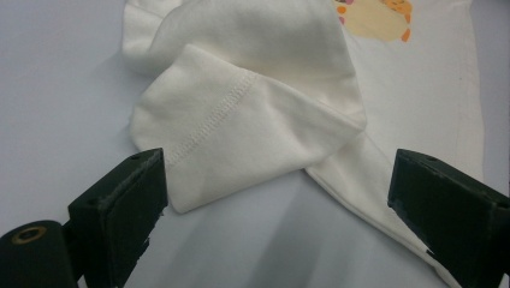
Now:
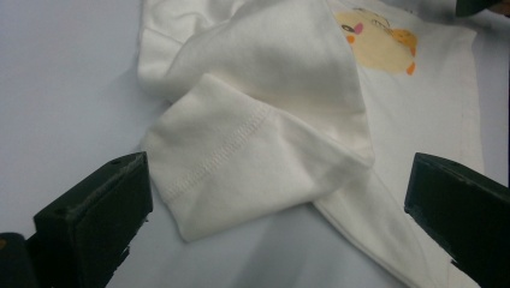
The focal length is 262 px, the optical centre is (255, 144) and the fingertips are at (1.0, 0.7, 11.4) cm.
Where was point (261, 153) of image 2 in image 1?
[249, 120]
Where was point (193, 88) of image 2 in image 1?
[176, 60]
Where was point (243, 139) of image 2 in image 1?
[230, 108]
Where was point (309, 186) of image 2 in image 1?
[300, 152]
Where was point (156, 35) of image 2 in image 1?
[137, 11]
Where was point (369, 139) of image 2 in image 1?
[361, 104]
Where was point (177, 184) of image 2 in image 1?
[167, 157]
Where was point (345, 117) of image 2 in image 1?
[335, 81]
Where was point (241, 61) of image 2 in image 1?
[223, 29]
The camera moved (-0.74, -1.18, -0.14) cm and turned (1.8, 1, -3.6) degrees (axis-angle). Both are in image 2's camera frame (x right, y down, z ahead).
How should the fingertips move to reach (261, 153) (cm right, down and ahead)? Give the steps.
Same point in image 1: (249, 120)
Lens distortion: small
With the camera's turn undone = (249, 120) rotated by (-1.8, -1, 3.6) degrees = (246, 128)
Disparity in y = 128 - 153 = -25 px
Pixels from centre = 128 - 144 = -16 px
Depth = (focal length * move down - pixels from centre * move ahead) / disparity = (262 * (-1.18) - (-16) * (-0.14)) / (-25) = (-309.16 - 2.24) / (-25) = -311.4 / (-25) = 12.5 cm
Right of the camera = (x - centre x) * depth / focal length = (261 - 255) * 12.5 / 262 = 0.3 cm
Down from the camera = (y - centre y) * depth / focal length = (153 - 144) * 12.5 / 262 = 0.4 cm
From the fingertips = (right, down, depth) - fingertips = (0.3, 0.4, 12.5) - (1.0, 0.7, 11.4) = (-0.7, -0.3, 1.1) cm
Between the fingers? maybe
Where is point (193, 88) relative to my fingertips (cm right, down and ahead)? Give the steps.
Same point in image 1: (176, 60)
Lens distortion: small
With the camera's turn undone = (176, 60) rotated by (-1.8, -1, 3.6) degrees = (177, 64)
Disparity in y = 64 - 88 = -24 px
Pixels from centre = 64 - 144 = -80 px
Depth = (focal length * move down - pixels from centre * move ahead) / disparity = (262 * (-1.18) - (-80) * (-0.14)) / (-24) = (-309.16 - 11.2) / (-24) = -320.36 / (-24) = 13.3 cm
Right of the camera = (x - centre x) * depth / focal length = (193 - 255) * 13.3 / 262 = -3.1 cm
Down from the camera = (y - centre y) * depth / focal length = (88 - 144) * 13.3 / 262 = -2.8 cm
From the fingertips = (right, down, depth) - fingertips = (-3.1, -2.8, 13.3) - (1.0, 0.7, 11.4) = (-4.1, -3.5, 1.9) cm
Between the fingers? no
